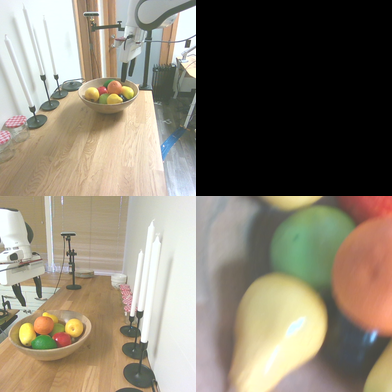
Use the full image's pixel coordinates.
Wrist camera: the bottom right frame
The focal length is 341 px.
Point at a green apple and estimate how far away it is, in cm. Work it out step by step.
Position in the image: (311, 245)
Opposite edges: (296, 276), (324, 205)
Apparent span = √((324 - 296)² + (276 - 205)²) = 76 px
Real span ≈ 6.2 cm
Depth = focal length · real span / apparent span = 341 · 6.2 / 76 = 27.8 cm
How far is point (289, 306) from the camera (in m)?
0.232
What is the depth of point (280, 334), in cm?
22.7
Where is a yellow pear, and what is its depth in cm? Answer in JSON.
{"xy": [279, 333], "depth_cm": 22.7}
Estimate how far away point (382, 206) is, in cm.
26.6
